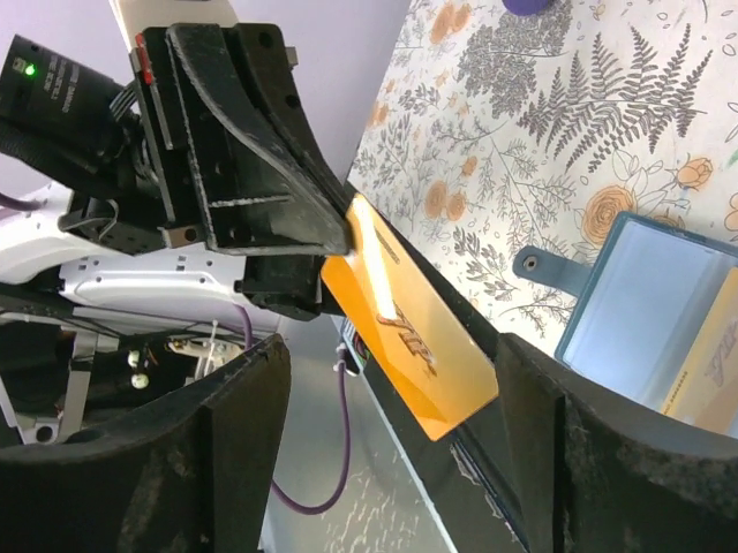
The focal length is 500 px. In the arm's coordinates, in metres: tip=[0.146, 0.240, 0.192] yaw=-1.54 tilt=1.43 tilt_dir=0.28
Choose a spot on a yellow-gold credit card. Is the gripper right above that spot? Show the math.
Yellow-gold credit card: pixel (436, 365)
Where the gripper would land: (706, 391)
Offset right in the picture ≈ -0.024 m
Offset up in the picture ≈ 0.002 m
Picture right, in the arm's axes = (cos(yaw), sin(yaw)) = (cos(-1.54), sin(-1.54)) = (0.031, -1.000)
Picture up, in the arm's axes = (-sin(yaw), cos(yaw)) = (1.000, 0.031)
Move = offset right × picture right + offset up × picture up = -0.024 × (0.031, -1.000) + 0.002 × (1.000, 0.031) = (0.001, 0.024) m
Target = tip + move = (0.146, 0.240) + (0.001, 0.024) = (0.147, 0.264) m
Length of the move = √(0.001² + 0.024²) = 0.024 m
Lined up (within 0.02 m)? 0.024 ≥ 0.02, so no
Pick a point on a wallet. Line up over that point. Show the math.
Wallet: pixel (677, 271)
Where the gripper would land: (706, 391)
Offset right in the picture ≈ -0.008 m
Offset up in the picture ≈ 0.065 m
Picture right, in the arm's axes = (cos(yaw), sin(yaw)) = (cos(-1.54), sin(-1.54)) = (0.031, -1.000)
Picture up, in the arm's axes = (-sin(yaw), cos(yaw)) = (1.000, 0.031)
Move = offset right × picture right + offset up × picture up = -0.008 × (0.031, -1.000) + 0.065 × (1.000, 0.031) = (0.065, 0.010) m
Target = tip + move = (0.146, 0.240) + (0.065, 0.010) = (0.211, 0.250) m
Length of the move = √(0.065² + 0.010²) = 0.066 m
Lined up already (within 0.02 m)? 0.066 ≥ 0.02, so no
